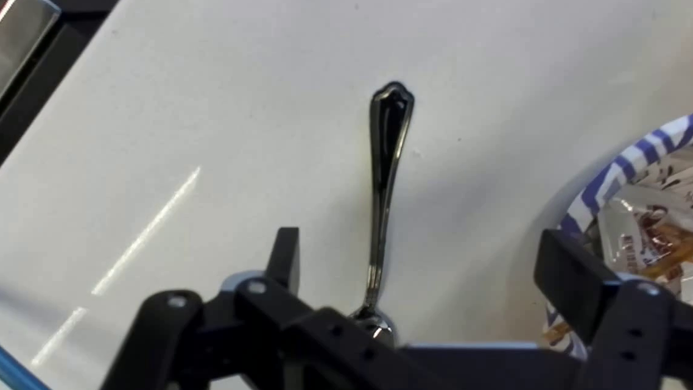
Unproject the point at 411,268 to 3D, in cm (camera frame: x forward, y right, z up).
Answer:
(23.2, 3.4, -3.8)

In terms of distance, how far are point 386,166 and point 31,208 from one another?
15.1 centimetres

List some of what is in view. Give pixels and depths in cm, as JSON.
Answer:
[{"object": "plate", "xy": [628, 162], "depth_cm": 19.4}, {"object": "white counter", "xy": [245, 101], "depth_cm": 18.2}, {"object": "silver spoon", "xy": [382, 198], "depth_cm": 21.2}, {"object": "brown stick", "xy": [680, 253], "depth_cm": 22.0}]

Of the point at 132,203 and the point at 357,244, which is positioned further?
the point at 357,244

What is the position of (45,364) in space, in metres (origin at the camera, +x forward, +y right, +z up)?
(0.207, -0.143, -0.080)

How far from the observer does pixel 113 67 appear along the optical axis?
6.60 inches

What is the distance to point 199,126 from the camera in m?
0.18

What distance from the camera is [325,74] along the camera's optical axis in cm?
18.4

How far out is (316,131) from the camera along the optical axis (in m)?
0.19

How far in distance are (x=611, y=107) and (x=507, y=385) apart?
0.604 feet

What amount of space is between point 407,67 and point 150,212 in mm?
127

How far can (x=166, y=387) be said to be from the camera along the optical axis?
0.08 m

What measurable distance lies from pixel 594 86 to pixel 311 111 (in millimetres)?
135

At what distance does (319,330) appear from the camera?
90mm

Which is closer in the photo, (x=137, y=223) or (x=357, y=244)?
(x=137, y=223)

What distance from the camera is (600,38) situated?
8.09 inches

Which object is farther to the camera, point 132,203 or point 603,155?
point 603,155

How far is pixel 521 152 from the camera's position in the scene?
220 millimetres
